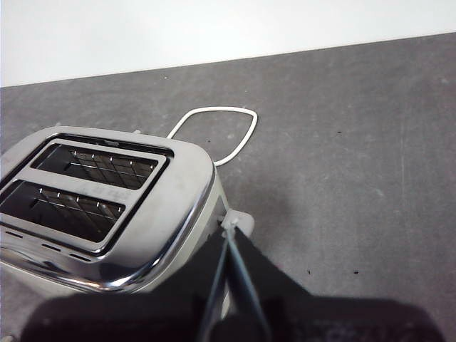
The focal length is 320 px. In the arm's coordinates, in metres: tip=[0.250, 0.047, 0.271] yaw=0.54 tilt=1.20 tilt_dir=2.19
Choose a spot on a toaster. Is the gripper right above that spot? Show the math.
Toaster: at (107, 210)
Going straight down, the gripper lands: below the picture
Gap right in the picture ≈ -0.132 m
Gap up in the picture ≈ 0.104 m
Picture right, in the arm's axes = (cos(yaw), sin(yaw)) = (cos(0.54), sin(0.54)) = (0.858, 0.514)
Picture up, in the arm's axes = (-sin(yaw), cos(yaw)) = (-0.514, 0.858)
Move = gap right × picture right + gap up × picture up = -0.132 × (0.858, 0.514) + 0.104 × (-0.514, 0.858) = (-0.167, 0.021) m
New position = tip + move = (0.250, 0.047) + (-0.167, 0.021) = (0.083, 0.068) m
Distance to move = √((-0.167)² + 0.021²) = 0.168 m
Lined up (within 0.02 m)? 0.168 ≥ 0.02, so no
